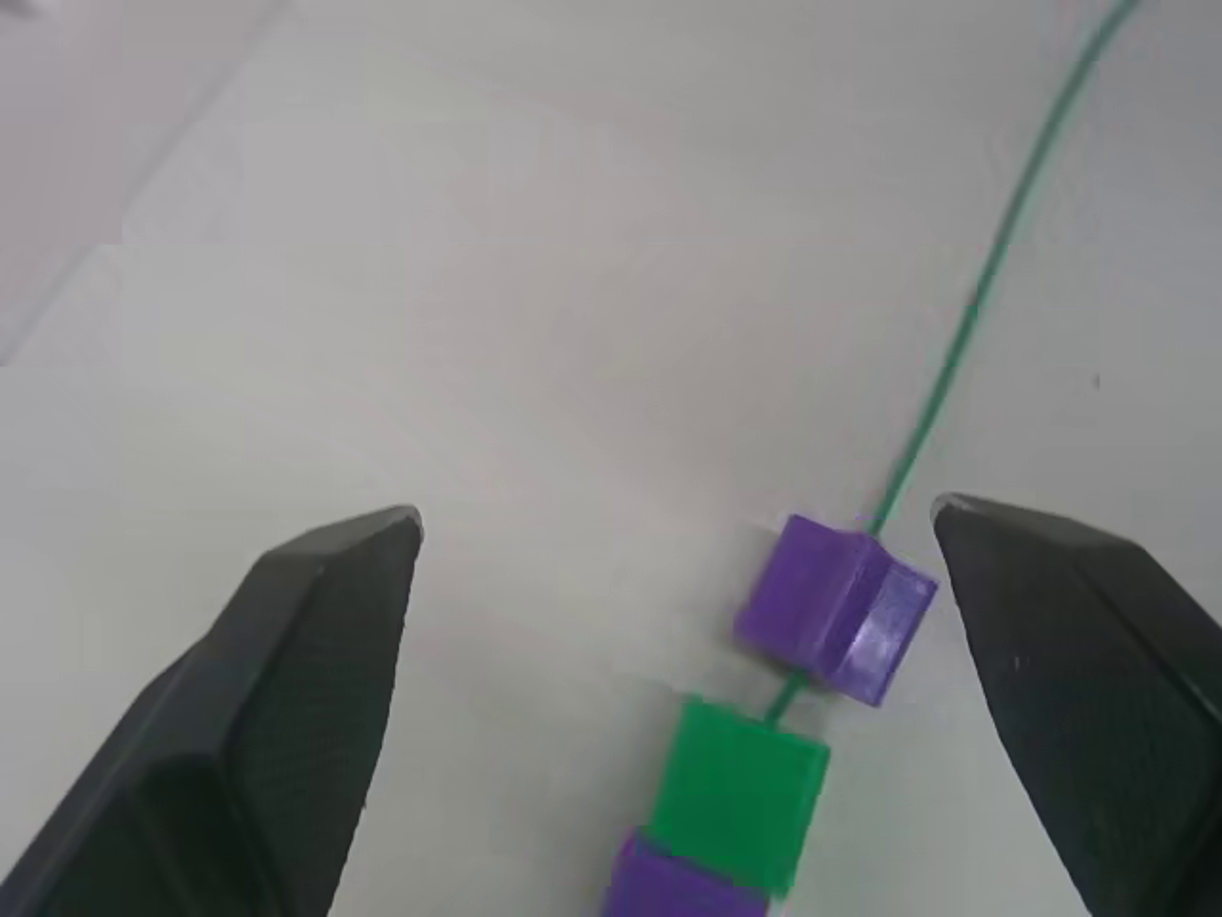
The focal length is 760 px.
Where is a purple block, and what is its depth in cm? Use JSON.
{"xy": [837, 606], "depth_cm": 15.6}
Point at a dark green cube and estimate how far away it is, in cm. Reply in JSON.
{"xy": [745, 782], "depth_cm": 13.9}
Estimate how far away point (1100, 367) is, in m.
0.194
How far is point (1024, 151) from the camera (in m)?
0.221
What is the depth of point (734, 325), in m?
0.221
